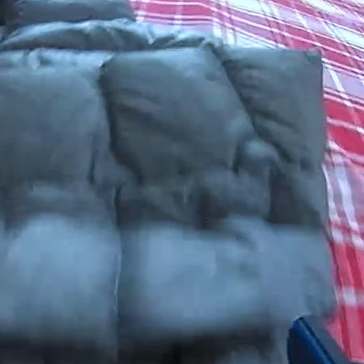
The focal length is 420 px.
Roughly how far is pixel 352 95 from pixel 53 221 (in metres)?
0.32

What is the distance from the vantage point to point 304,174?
0.637ft

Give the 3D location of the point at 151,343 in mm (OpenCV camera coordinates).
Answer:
(-9, 52, 127)

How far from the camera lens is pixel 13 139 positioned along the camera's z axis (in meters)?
0.19

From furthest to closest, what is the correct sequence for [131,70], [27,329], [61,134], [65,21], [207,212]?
1. [65,21]
2. [131,70]
3. [61,134]
4. [207,212]
5. [27,329]

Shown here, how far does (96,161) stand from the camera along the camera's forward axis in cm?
18.9

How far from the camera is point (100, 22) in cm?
29.5

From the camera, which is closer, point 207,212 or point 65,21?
point 207,212

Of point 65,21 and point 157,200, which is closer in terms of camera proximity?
point 157,200

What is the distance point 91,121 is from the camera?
0.20m

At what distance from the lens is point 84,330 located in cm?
12.6

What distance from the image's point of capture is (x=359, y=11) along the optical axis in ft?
2.27

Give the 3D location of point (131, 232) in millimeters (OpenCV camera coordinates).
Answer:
(-19, 19, 158)

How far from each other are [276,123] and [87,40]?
14.8 cm

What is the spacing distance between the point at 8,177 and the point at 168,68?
0.11 m

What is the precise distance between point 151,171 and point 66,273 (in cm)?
6.2

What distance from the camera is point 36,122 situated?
199 mm

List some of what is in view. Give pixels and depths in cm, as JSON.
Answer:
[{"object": "large grey quilted puffer jacket", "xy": [16, 175], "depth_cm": 17.9}]
